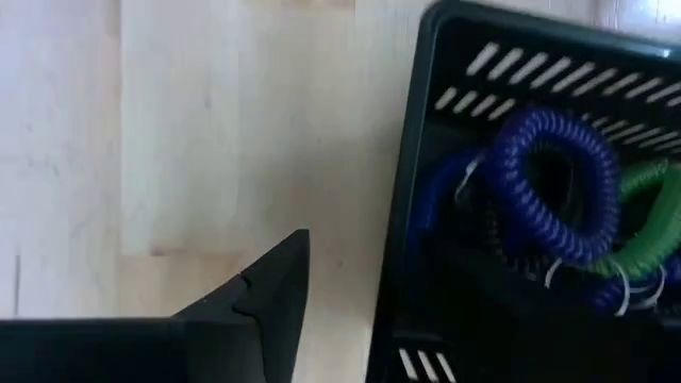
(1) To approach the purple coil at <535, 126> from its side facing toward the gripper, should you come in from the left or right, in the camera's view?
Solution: left
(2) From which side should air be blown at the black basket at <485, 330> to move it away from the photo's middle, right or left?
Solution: left
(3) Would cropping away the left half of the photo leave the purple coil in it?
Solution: yes
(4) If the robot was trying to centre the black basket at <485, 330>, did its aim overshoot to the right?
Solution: no
